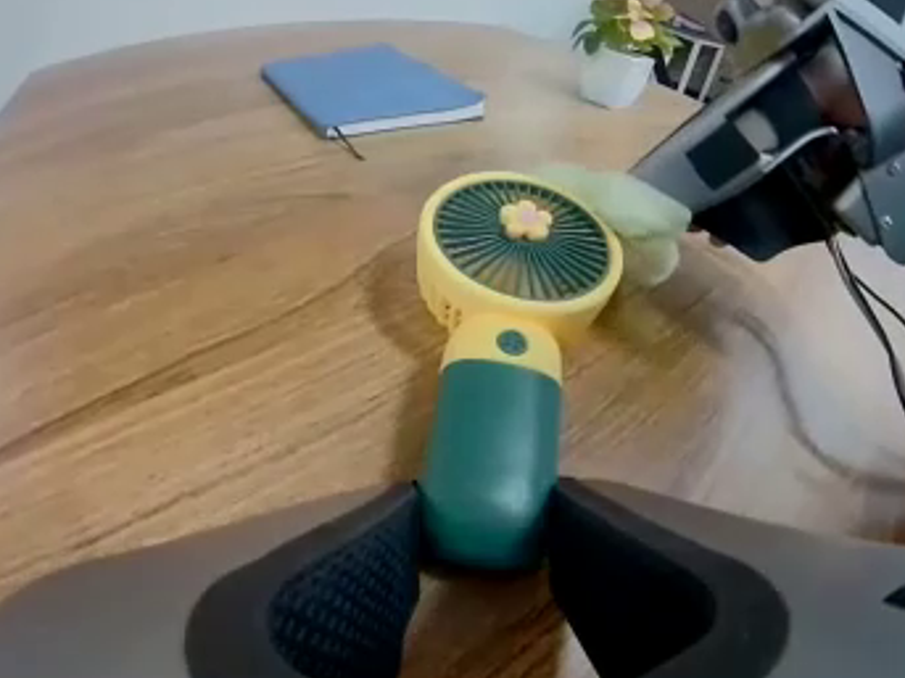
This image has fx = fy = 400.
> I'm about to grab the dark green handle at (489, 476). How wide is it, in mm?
That'd be about 34 millimetres.
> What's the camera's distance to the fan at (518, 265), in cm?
Approximately 12.6 centimetres.
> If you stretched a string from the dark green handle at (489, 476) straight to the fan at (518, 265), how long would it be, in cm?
About 6.4 centimetres.
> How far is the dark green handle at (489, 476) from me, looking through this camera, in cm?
That's 9.6 centimetres.
